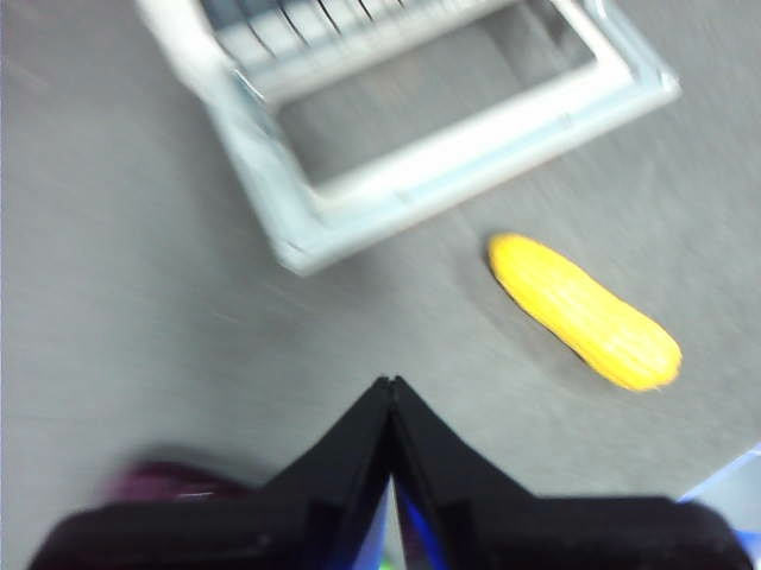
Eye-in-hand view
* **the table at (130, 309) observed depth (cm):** 36.0
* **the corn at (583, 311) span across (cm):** 4.1
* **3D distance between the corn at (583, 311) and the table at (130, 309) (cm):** 29.1
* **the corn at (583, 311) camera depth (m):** 0.327
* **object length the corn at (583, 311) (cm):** 13.6
